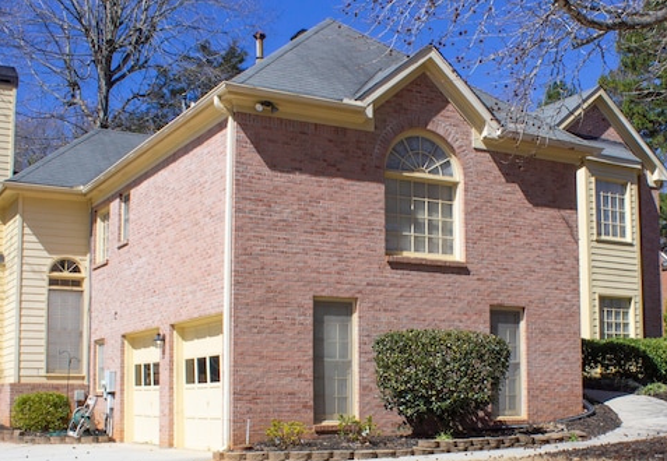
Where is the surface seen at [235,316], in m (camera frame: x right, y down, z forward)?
(-1.54, 1.35, 14.47)

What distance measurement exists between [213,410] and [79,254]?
8902 mm

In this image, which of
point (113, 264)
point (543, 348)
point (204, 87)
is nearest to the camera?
point (543, 348)

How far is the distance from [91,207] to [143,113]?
15.8 meters

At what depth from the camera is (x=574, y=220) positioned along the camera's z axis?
1841 cm

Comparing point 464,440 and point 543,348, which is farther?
point 543,348

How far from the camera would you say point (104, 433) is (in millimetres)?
20081

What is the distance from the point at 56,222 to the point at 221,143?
894cm

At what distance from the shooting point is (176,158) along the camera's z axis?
17501 mm

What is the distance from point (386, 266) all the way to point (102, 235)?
9.06 meters

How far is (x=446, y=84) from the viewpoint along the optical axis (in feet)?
56.5

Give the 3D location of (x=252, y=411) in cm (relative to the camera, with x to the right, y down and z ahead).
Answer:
(-127, 284, 1439)

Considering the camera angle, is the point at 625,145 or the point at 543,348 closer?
the point at 543,348

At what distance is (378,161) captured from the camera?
1631cm

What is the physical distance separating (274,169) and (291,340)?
9.25 feet

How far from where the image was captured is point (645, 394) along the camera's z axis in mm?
19462

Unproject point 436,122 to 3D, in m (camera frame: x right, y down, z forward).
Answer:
(1.92, -2.01, 17.09)

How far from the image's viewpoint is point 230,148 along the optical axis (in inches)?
588

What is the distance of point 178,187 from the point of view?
56.7 feet

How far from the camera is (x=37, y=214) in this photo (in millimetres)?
22486

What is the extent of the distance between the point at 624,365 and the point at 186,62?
71.4 feet

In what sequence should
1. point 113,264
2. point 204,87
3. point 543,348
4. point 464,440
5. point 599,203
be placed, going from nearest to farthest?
point 464,440, point 543,348, point 113,264, point 599,203, point 204,87

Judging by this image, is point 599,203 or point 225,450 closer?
point 225,450
